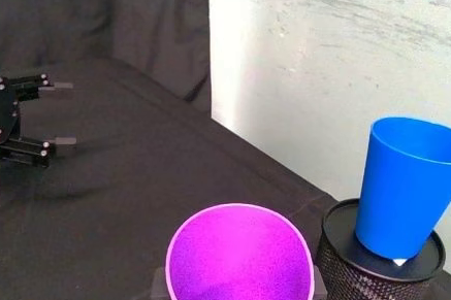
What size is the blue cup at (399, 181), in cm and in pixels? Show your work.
Real size ≈ 9.6 cm
Endpoints: (361, 242), (436, 124)
Apparent size = √((436 − 361)² + (242 − 124)²) = 140 px
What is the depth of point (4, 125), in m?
0.37
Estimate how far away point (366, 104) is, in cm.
73.8
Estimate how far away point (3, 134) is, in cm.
36.1
